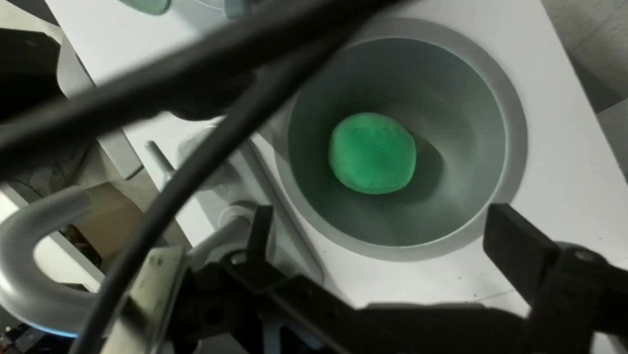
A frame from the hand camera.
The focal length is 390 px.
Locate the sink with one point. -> column 392, row 221
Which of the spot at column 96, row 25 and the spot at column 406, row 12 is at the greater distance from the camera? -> My answer is the spot at column 96, row 25.
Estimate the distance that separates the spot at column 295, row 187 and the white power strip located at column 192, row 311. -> I can't answer that: there isn't a white power strip in the photo.
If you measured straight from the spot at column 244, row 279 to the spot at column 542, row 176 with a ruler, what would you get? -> It comes to 212mm.
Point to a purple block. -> I don't see a purple block.
